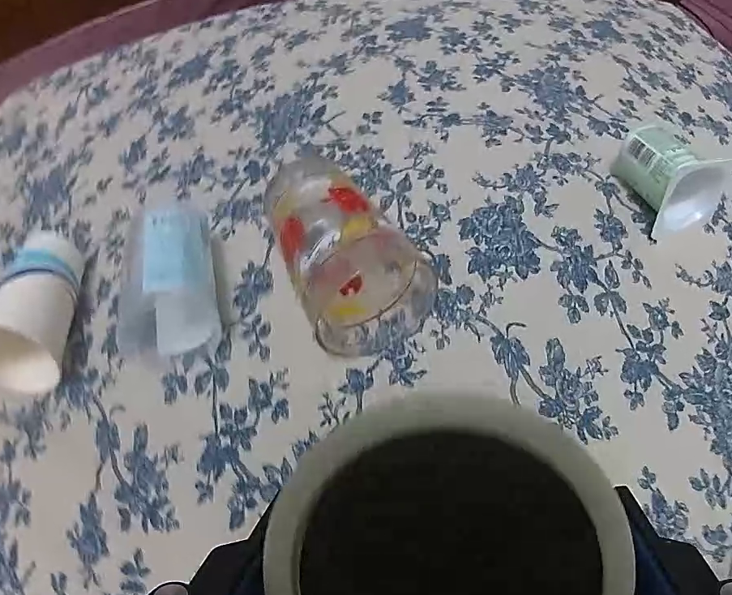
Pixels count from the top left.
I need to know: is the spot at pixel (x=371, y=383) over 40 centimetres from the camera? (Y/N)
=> N
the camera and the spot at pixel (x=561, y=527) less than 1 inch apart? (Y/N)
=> N
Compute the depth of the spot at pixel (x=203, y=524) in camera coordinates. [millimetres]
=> 220
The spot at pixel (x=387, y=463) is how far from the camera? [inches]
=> 3.3
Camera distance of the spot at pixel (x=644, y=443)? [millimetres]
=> 220
